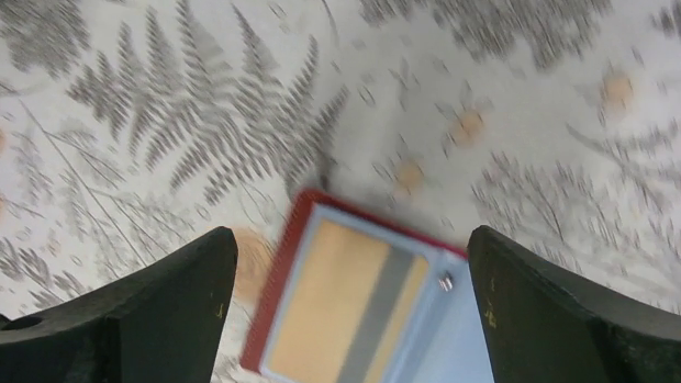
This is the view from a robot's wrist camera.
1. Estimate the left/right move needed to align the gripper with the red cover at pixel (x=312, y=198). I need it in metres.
left: 0.020
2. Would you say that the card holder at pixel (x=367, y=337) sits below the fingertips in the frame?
yes
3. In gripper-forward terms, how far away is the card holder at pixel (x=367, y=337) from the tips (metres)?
0.008
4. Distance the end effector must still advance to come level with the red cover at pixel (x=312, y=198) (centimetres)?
6.1
